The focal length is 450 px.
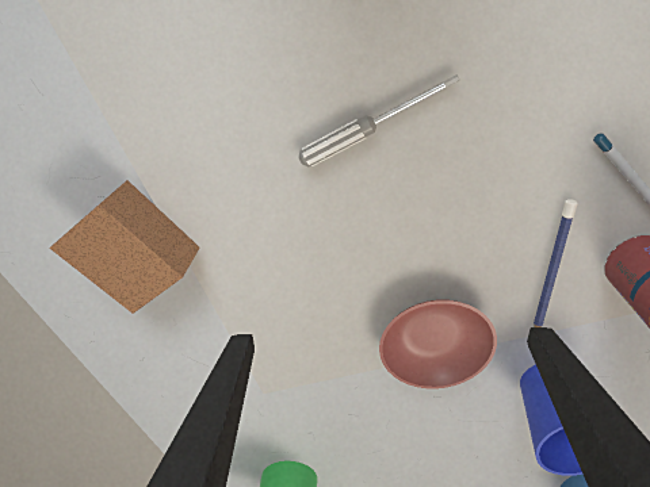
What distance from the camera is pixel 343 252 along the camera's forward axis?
383mm

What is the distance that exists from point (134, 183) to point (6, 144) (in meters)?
0.09

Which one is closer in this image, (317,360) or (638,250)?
(638,250)

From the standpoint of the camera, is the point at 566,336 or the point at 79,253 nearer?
the point at 79,253

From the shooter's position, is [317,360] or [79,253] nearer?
[79,253]

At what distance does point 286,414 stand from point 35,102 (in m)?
0.36

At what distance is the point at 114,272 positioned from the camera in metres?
0.35

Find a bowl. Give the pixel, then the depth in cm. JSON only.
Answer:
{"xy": [438, 344], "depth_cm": 42.4}

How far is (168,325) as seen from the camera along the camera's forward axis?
435mm

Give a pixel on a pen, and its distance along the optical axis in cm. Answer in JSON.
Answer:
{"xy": [639, 184], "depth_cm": 32.9}

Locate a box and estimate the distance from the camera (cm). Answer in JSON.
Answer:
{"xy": [127, 248], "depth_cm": 33.7}

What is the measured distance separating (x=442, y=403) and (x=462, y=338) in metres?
0.10

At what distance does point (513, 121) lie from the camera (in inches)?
12.58

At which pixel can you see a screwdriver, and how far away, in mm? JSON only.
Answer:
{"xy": [359, 129], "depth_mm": 316}

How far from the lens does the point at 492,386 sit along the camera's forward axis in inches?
17.92

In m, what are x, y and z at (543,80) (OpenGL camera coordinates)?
(0.152, 0.113, -0.305)

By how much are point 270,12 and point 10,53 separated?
0.18 meters

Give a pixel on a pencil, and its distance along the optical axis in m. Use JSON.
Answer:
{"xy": [555, 260], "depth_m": 0.366}

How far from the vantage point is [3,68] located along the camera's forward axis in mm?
325

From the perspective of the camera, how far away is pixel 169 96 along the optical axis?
327 millimetres

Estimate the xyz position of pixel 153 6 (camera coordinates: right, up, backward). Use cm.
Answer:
(-10.9, 15.2, -29.9)

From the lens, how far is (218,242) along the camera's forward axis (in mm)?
385
